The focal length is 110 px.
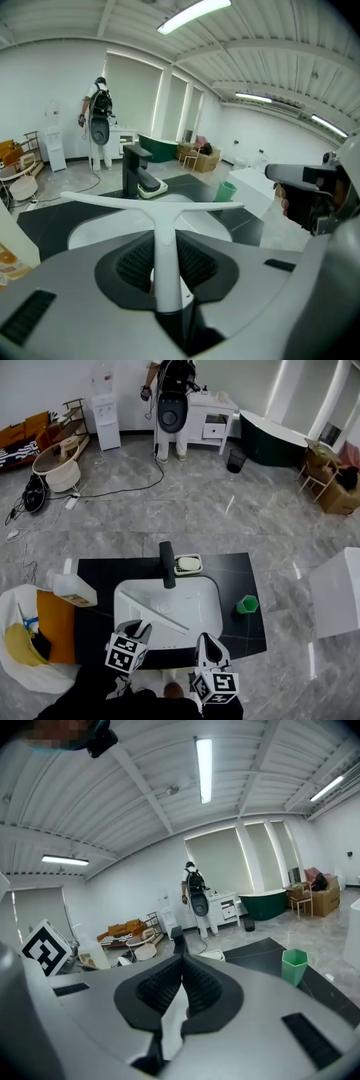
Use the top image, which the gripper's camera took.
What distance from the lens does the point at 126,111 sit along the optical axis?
2368mm

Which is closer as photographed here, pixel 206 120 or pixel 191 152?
pixel 191 152

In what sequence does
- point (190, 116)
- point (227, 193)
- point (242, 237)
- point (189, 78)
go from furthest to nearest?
point (190, 116), point (189, 78), point (227, 193), point (242, 237)

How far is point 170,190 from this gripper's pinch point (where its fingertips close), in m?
0.389

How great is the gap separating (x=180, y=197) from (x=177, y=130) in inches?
157.74

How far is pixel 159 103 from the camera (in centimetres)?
287.0

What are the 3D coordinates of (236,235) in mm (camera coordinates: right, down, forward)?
(214, 204, 359)

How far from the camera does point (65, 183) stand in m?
1.274

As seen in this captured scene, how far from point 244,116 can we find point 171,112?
3689 millimetres

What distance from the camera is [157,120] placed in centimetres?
315.6

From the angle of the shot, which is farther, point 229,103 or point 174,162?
point 229,103

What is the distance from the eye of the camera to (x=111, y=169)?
207.0cm

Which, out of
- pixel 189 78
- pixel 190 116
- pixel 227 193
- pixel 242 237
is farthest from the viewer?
pixel 190 116

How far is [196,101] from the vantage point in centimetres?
383.8

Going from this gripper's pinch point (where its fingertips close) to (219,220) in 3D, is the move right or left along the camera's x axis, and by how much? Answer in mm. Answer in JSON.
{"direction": "right", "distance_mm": 168}

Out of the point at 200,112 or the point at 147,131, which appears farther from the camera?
the point at 200,112

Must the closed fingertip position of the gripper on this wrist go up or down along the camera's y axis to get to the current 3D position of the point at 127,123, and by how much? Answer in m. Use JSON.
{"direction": "up", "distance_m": 1.660}

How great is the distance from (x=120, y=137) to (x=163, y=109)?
6.238 feet

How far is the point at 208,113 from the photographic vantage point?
14.749 ft

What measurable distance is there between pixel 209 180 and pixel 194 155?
0.851 metres

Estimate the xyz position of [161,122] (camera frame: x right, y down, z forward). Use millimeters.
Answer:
(-586, -1952, 3268)

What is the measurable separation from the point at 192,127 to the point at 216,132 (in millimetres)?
1903

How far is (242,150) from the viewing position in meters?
4.910

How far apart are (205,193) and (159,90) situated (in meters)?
3.643

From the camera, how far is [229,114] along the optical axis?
4.858 meters

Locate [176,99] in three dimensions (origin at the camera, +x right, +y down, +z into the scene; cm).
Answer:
(-6.0, -284.4, 320.6)

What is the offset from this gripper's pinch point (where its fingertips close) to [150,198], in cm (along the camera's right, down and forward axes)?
(-10.7, 2.2, 28.8)
